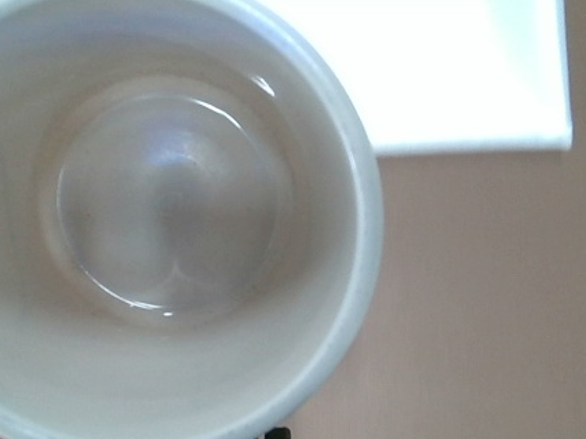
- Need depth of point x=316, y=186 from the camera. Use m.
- About 0.195 m from the camera.
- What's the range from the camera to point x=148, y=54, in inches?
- I'd say 6.4 in.
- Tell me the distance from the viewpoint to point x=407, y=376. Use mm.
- 266 mm or so.
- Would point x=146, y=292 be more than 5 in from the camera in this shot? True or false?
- true
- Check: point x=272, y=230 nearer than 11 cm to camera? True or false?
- false
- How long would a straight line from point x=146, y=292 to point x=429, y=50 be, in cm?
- They're about 18.4 cm apart.
